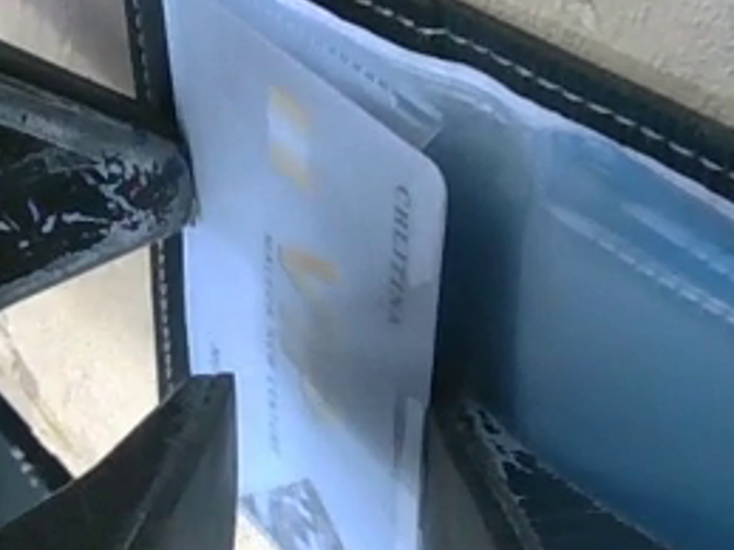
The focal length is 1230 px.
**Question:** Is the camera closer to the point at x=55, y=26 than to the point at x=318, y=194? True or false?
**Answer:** False

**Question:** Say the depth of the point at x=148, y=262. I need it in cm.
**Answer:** 20.4

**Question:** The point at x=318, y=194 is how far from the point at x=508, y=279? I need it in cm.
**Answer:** 2.6

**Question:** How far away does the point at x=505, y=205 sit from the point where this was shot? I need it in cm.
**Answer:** 12.1

